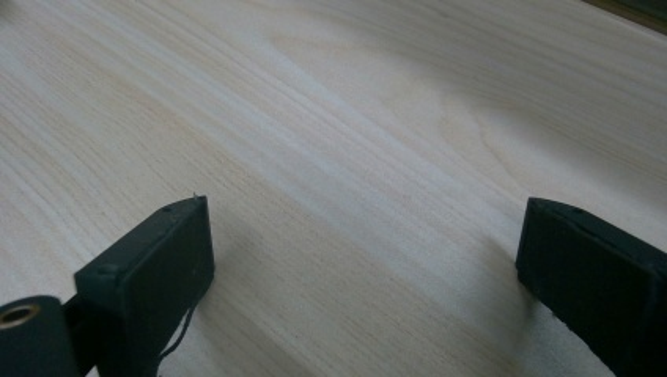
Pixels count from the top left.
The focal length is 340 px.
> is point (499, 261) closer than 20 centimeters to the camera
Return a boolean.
True
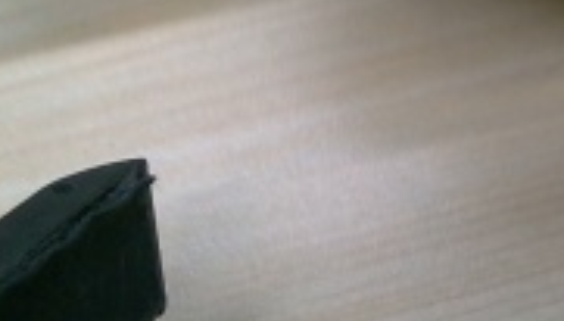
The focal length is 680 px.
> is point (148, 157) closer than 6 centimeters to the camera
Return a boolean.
False
